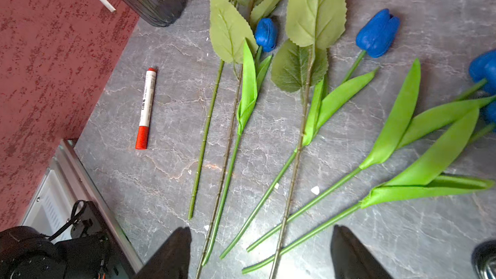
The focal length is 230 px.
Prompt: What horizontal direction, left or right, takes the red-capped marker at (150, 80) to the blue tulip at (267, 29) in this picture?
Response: right

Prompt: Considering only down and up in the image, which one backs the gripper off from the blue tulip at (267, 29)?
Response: down

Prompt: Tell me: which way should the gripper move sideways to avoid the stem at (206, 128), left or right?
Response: right

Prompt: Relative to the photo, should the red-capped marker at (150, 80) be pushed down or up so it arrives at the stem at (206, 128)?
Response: down

